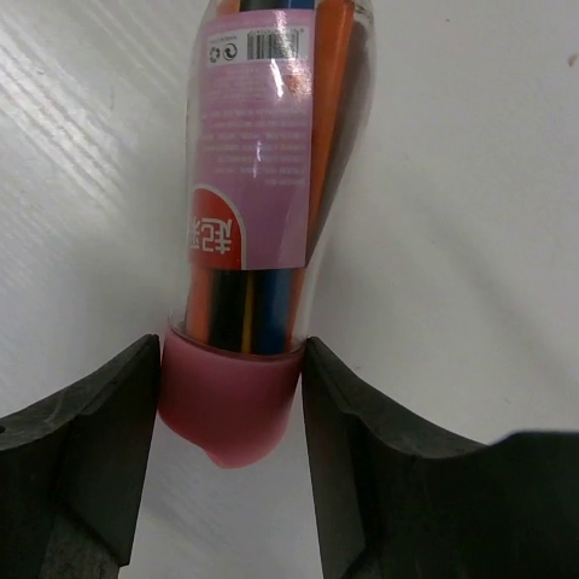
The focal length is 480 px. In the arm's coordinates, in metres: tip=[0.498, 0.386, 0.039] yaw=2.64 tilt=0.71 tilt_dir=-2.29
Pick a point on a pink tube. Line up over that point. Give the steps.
Pink tube: pixel (259, 182)
Where the gripper would land: (229, 346)
Offset right in the picture ≈ 0.004 m
Offset up in the picture ≈ 0.049 m
Picture right, in the arm's axes = (cos(yaw), sin(yaw)) = (cos(2.64), sin(2.64)) = (-0.877, 0.481)
Picture up, in the arm's axes = (-sin(yaw), cos(yaw)) = (-0.481, -0.877)
Move = offset right × picture right + offset up × picture up = 0.004 × (-0.877, 0.481) + 0.049 × (-0.481, -0.877) = (-0.027, -0.041) m
New position = tip + move = (0.498, 0.386) + (-0.027, -0.041) = (0.471, 0.345) m
Length of the move = √((-0.027)² + (-0.041)²) = 0.049 m
Already lined up (within 0.02 m)? 0.049 ≥ 0.02, so no
